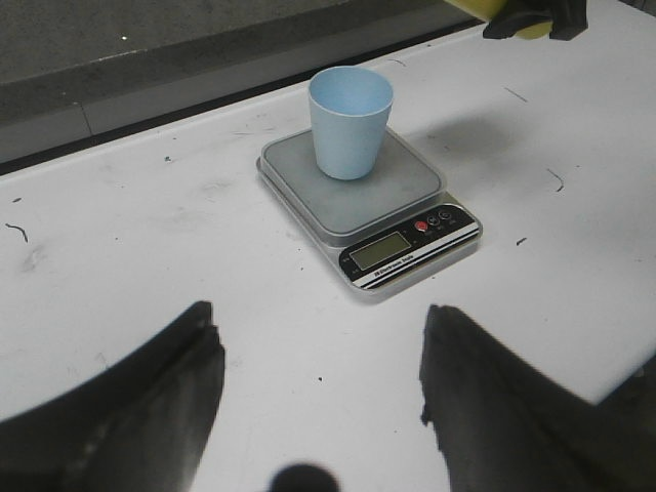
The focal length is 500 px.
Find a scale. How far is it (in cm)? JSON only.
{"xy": [387, 228], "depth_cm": 45.8}
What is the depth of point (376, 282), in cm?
41.9
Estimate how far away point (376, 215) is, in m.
0.450
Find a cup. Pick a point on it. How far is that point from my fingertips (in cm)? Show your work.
Where the fingertips would meet: at (326, 369), depth: about 11.6 cm
Cup: at (350, 96), depth: about 46.4 cm
Forward = object depth - fingertip depth = 46.4 - 11.6 = 34.8 cm
Right of the fingertips: about 2.0 cm
Down from the fingertips: about -15.1 cm
Distance = sqrt(forward^2 + right^2 + down^2) = sqrt(34.8^2 + 2.0^2 + (-15.1)^2) = 38.0 cm
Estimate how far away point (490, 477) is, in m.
0.079
